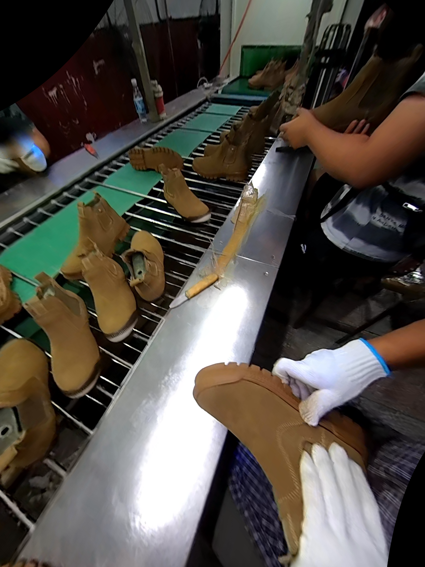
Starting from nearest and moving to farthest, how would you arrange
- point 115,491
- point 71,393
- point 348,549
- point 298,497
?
point 348,549 < point 298,497 < point 115,491 < point 71,393

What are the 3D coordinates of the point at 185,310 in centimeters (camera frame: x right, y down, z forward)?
(-7.4, 7.2, 50.5)

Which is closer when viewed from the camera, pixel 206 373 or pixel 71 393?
pixel 206 373

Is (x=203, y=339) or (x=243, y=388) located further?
(x=203, y=339)

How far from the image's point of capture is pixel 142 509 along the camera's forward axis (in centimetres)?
30.7

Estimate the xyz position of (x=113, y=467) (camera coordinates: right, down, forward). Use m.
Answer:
(-0.177, 0.329, 0.335)

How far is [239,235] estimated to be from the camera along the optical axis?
66.9 cm

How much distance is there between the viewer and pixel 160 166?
0.76 metres

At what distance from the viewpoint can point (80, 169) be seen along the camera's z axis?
39.90 inches

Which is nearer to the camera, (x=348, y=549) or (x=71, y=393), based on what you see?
(x=348, y=549)

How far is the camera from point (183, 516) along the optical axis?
298 millimetres

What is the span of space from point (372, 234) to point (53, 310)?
86.9 cm

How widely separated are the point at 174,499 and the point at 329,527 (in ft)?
0.79

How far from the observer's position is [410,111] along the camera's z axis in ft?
0.93

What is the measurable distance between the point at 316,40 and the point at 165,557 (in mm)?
1464

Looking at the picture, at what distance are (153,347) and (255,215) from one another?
572mm

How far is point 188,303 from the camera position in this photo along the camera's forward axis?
1.688ft

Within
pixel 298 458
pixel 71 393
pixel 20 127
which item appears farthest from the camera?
pixel 20 127

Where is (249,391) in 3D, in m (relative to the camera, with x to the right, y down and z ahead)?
(0.061, 0.178, 0.308)

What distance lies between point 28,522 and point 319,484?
1.594 ft

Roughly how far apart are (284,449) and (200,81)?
9.063 feet

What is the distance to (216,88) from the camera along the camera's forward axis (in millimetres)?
1790

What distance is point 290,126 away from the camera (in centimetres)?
58.1
